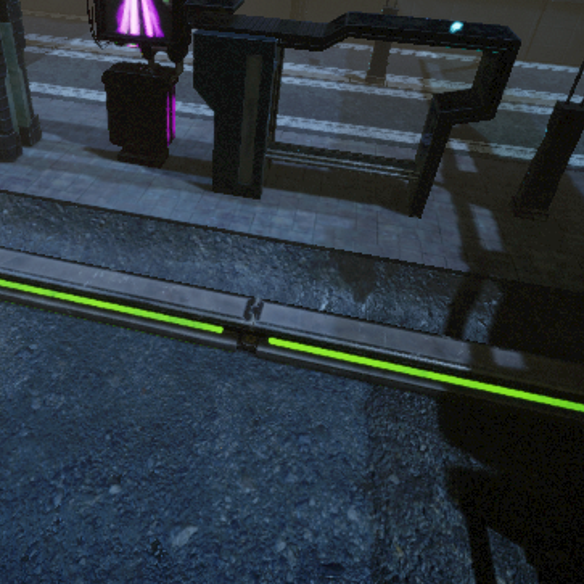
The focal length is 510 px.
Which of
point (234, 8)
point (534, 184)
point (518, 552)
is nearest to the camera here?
point (518, 552)

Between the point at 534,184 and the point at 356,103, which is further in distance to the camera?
the point at 356,103

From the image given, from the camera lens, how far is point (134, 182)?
11.0 metres

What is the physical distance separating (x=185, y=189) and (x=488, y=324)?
6.54m

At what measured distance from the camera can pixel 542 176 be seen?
11.1m

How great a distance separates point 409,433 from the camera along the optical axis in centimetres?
873

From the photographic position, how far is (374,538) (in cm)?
750

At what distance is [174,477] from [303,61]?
15957 millimetres

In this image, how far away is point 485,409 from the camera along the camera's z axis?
9.31 metres

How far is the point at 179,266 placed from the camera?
1026 centimetres

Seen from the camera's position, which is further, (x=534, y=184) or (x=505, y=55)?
(x=534, y=184)

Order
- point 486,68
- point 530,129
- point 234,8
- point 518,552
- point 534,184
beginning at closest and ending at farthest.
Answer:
point 518,552 < point 234,8 < point 486,68 < point 534,184 < point 530,129

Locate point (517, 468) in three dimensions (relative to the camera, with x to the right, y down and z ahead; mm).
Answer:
(3165, 2448, 8606)

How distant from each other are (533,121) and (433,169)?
7.66m

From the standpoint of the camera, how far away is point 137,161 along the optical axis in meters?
11.6

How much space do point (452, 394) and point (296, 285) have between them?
10.5 feet

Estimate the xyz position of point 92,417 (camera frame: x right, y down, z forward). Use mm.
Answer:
(-3100, 1896, 7983)

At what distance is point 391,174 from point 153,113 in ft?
17.4

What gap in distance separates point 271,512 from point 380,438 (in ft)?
6.84

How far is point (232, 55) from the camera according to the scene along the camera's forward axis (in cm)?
906

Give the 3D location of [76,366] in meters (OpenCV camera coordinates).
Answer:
(-3.67, 1.23, 8.60)

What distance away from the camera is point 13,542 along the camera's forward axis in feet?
21.6

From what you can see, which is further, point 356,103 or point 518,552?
point 356,103
